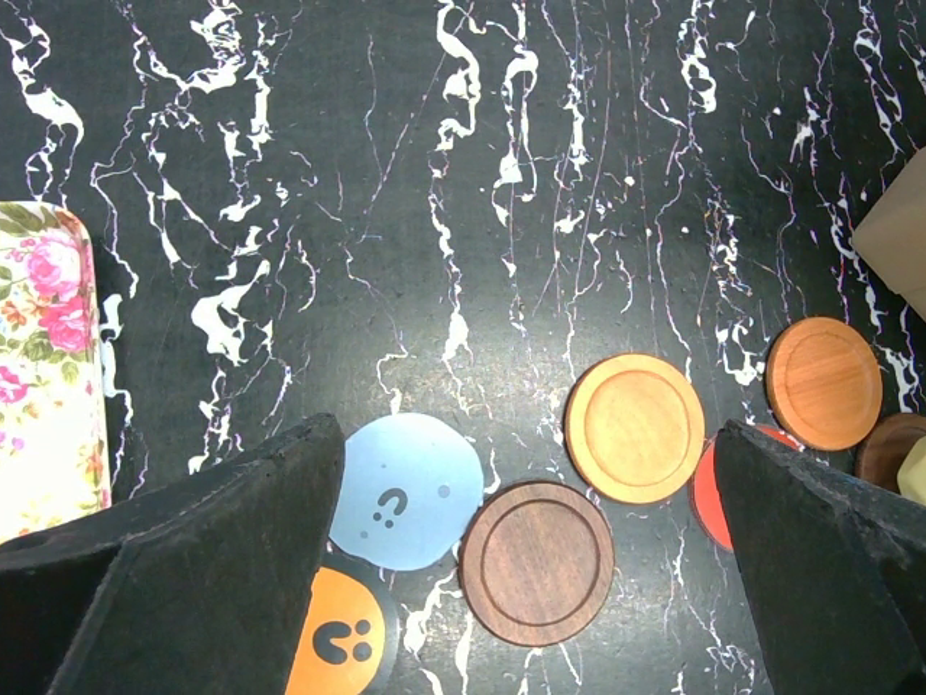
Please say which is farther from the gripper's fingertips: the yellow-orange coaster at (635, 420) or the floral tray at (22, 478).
the floral tray

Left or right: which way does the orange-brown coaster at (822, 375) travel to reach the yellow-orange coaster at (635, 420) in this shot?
left

